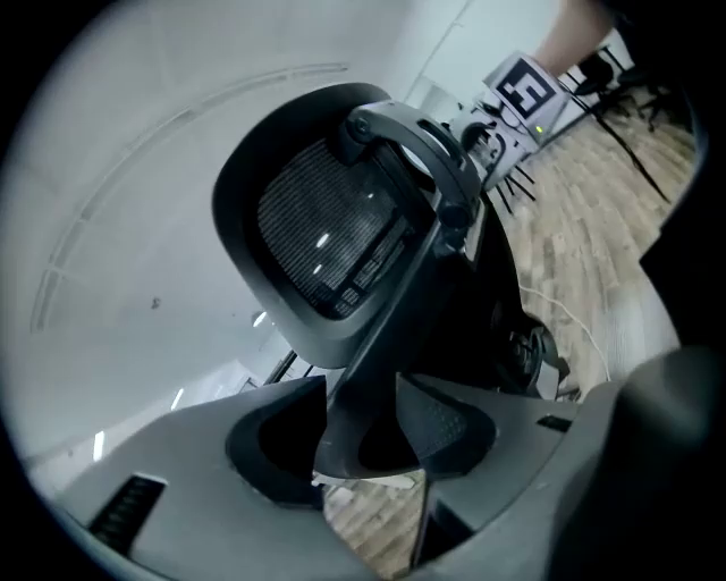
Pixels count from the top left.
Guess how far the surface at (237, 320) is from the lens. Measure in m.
4.01
